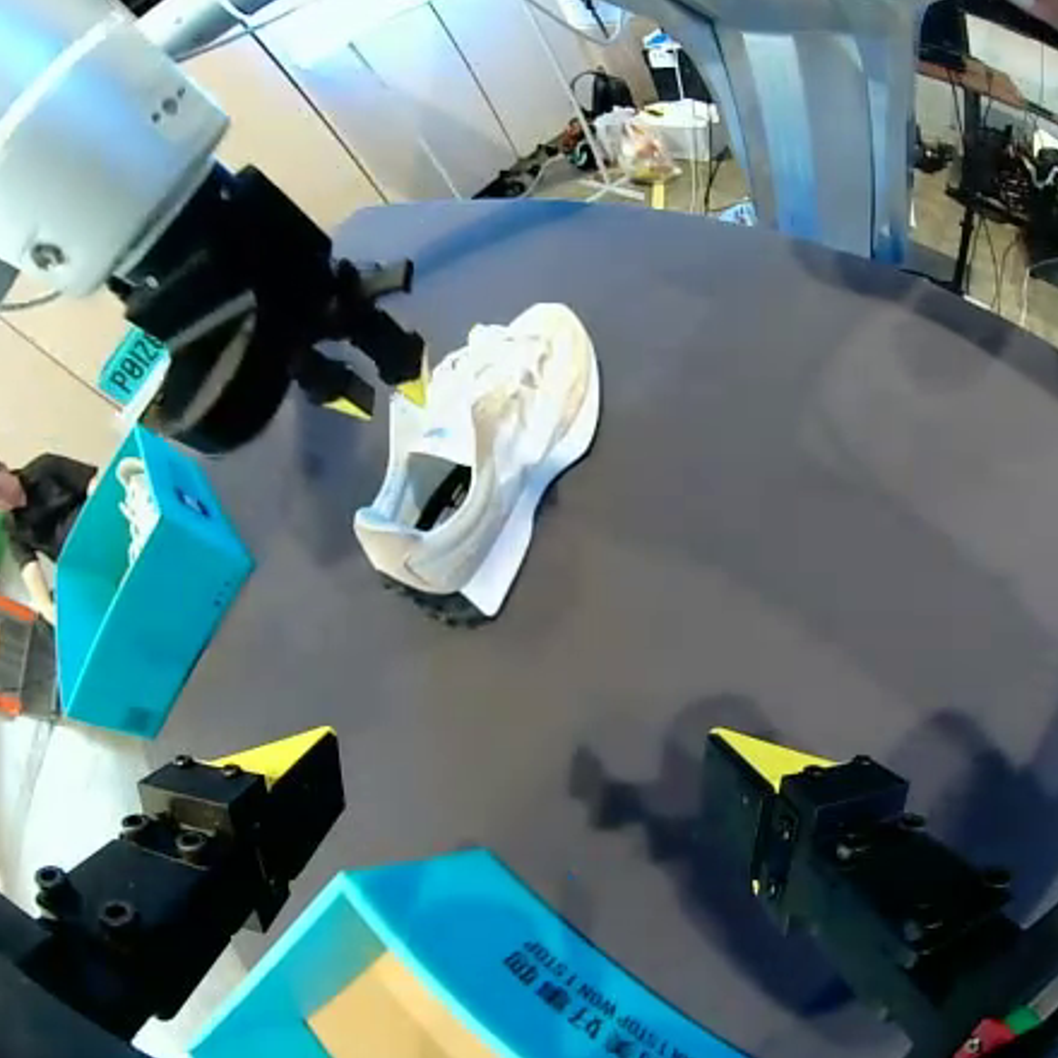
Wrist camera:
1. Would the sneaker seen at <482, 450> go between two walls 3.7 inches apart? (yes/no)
no
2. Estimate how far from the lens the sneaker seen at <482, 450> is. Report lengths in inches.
approximately 13.0 inches
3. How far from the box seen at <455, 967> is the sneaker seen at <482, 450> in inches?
approximately 11.9 inches
